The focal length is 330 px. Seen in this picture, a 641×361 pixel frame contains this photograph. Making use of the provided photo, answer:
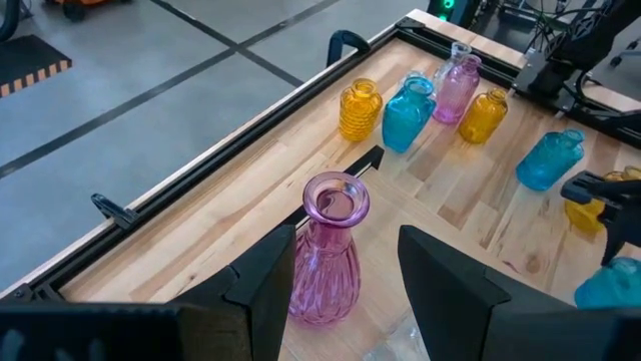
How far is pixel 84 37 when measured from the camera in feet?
7.133

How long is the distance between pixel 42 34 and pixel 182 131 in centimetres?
138.7

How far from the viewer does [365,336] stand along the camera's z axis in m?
0.263

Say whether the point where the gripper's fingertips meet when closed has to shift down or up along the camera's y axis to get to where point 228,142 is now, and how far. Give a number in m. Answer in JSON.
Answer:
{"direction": "up", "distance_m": 0.088}

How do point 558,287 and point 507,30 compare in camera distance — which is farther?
point 507,30

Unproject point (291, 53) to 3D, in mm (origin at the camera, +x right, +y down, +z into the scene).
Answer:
(-215, -912, 2285)

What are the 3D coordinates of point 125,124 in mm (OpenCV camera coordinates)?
(-1058, -313, 1732)

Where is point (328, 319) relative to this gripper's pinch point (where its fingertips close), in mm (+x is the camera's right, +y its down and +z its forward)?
(-6, 87, 142)

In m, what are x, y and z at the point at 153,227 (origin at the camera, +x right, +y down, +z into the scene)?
(-0.242, 0.063, 0.463)

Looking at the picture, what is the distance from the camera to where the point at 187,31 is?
2329 millimetres

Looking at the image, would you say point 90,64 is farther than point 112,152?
Yes

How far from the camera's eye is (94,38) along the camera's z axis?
7.145 feet

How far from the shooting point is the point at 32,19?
223.5cm

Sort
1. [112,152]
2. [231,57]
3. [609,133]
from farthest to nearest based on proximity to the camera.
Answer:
[231,57] > [112,152] > [609,133]

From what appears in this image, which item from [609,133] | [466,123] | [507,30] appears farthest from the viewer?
[507,30]

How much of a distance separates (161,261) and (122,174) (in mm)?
1333

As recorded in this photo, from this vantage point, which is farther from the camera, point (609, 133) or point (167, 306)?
point (609, 133)

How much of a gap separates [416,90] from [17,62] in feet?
8.251

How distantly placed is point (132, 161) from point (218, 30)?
1.302m

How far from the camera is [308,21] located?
2.589m

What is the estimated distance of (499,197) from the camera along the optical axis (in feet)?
1.805

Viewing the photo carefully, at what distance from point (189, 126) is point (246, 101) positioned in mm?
364

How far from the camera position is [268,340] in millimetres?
71

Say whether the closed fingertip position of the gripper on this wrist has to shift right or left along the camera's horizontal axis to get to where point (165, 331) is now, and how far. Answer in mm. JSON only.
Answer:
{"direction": "left", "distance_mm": 27}

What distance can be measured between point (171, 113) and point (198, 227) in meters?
1.564

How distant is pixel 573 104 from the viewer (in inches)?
27.11

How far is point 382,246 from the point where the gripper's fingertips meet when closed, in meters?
0.213
